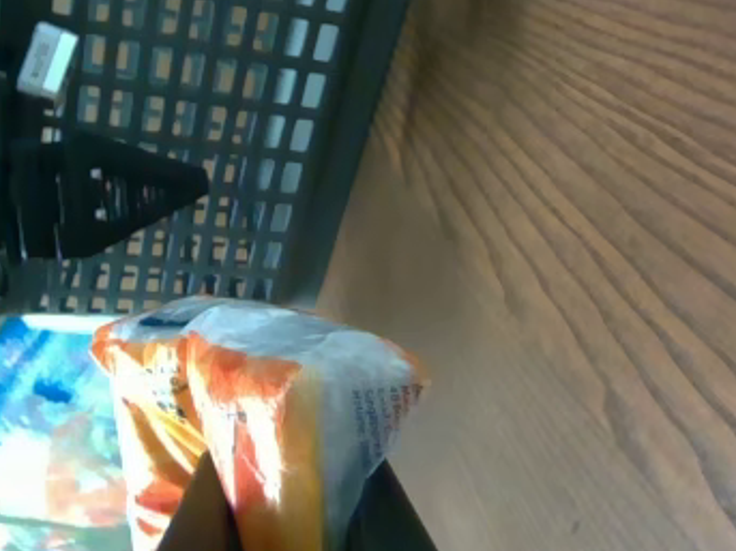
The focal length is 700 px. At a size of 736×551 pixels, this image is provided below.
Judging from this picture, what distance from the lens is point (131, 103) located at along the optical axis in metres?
0.471

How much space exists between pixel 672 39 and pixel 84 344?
999 millimetres

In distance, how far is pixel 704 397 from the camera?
20.9 cm

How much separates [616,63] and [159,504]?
0.231 meters

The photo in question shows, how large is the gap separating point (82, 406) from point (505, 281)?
968 millimetres

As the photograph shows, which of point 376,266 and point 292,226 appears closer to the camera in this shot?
point 376,266

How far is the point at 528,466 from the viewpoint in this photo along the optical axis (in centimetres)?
28.5

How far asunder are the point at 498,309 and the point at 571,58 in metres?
0.111

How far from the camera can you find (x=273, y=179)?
1.767 ft

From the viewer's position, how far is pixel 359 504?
0.243ft

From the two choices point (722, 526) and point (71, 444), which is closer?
point (722, 526)

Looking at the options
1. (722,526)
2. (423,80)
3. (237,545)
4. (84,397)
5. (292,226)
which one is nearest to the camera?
(237,545)

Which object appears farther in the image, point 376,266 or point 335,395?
point 376,266

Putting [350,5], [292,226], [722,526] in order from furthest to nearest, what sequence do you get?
[292,226] > [350,5] > [722,526]

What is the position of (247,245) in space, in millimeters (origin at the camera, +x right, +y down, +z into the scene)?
(-99, -25, 564)

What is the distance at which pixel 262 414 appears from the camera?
0.073m

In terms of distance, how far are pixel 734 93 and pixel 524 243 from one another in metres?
0.111

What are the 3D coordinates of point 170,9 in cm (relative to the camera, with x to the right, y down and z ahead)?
(-13.2, -17.9, 44.8)

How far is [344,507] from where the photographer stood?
0.247 feet

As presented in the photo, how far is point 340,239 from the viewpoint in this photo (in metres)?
0.580

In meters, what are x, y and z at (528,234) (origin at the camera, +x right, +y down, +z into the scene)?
(0.067, -0.018, 0.307)

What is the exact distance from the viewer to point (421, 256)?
41.6 cm

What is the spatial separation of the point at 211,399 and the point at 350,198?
0.493 metres
